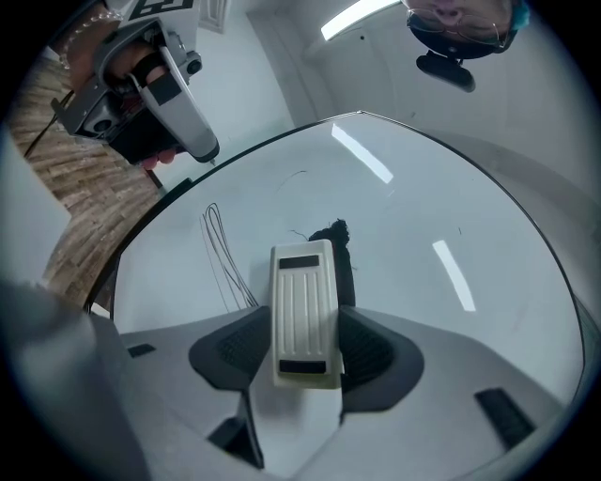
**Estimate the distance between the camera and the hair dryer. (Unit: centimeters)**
No hair dryer in view, so I can't say.

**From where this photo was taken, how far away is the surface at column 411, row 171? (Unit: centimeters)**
Its depth is about 18.6 cm.

